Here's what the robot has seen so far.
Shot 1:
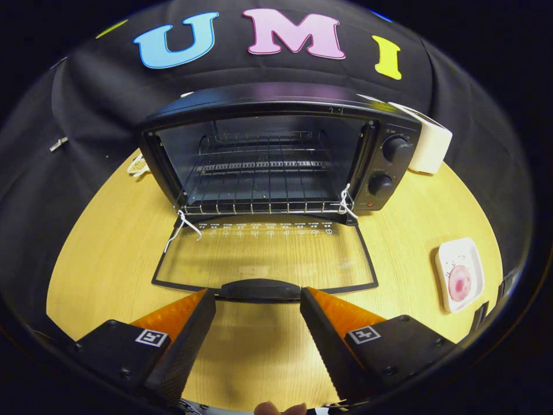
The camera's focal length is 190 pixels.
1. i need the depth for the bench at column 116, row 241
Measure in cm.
27.2cm
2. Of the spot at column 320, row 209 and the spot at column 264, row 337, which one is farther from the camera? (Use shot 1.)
the spot at column 320, row 209
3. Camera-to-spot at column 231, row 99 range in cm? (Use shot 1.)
16.3cm
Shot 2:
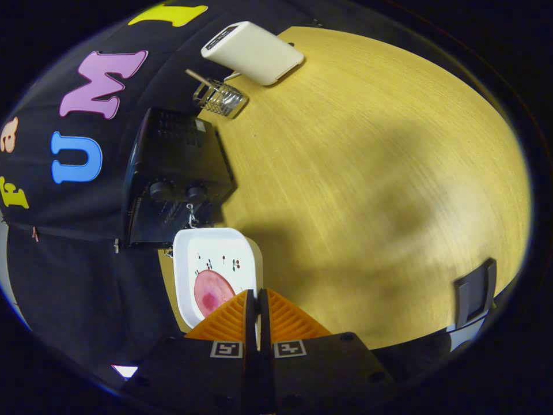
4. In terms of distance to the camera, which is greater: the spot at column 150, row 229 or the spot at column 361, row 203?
the spot at column 150, row 229
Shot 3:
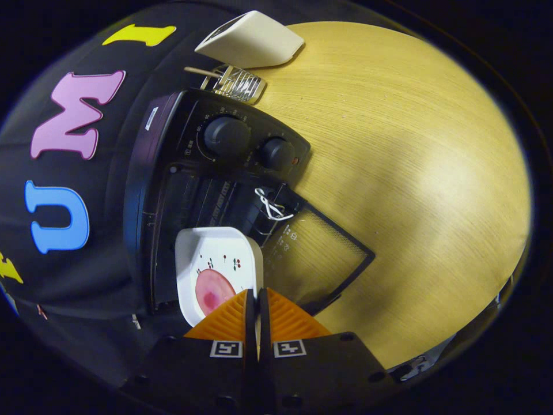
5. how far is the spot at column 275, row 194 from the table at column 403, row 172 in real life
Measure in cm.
15.7cm
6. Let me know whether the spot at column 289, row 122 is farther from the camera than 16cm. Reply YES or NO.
YES
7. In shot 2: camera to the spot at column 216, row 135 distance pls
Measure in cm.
41.9cm
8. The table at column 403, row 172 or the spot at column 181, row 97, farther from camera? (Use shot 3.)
the table at column 403, row 172
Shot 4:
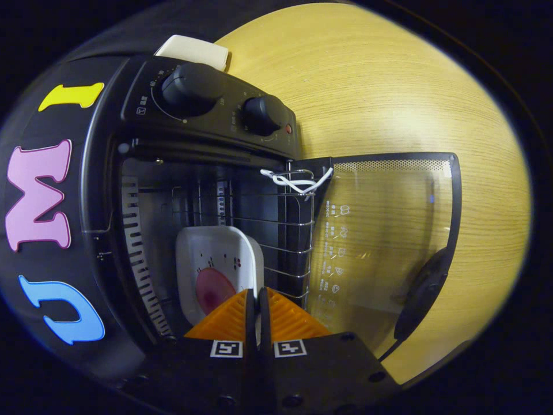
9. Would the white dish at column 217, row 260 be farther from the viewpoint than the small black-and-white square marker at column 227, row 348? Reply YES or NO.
YES
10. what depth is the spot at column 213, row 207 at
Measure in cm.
23.0cm
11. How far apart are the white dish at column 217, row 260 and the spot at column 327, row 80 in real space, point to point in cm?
26.8cm
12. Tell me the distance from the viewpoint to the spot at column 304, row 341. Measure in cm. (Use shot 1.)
16.8cm
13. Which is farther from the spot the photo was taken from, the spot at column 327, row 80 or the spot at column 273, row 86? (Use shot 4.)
the spot at column 273, row 86
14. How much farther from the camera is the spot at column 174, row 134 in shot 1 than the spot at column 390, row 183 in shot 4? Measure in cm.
5.6cm
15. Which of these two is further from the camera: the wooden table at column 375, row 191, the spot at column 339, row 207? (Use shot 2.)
the spot at column 339, row 207
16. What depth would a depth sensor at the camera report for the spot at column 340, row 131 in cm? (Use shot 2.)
22.1cm
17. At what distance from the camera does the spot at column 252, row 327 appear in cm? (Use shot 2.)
8.4cm
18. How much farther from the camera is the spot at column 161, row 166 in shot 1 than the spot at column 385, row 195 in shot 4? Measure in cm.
4.7cm
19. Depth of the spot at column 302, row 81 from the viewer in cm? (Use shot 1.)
54.2cm
